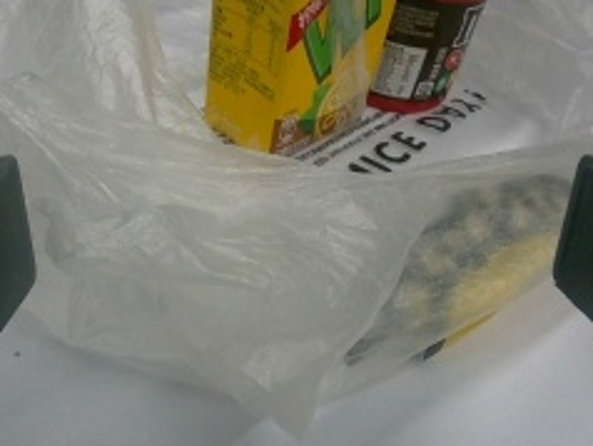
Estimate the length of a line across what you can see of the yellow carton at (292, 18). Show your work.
Real size ≈ 7.2 cm
Endpoints: (212, 12), (386, 26)
Apparent size = √((386 − 212)² + (26 − 12)²) = 175 px
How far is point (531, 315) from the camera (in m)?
0.187
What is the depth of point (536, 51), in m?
0.276
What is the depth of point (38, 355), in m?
0.153
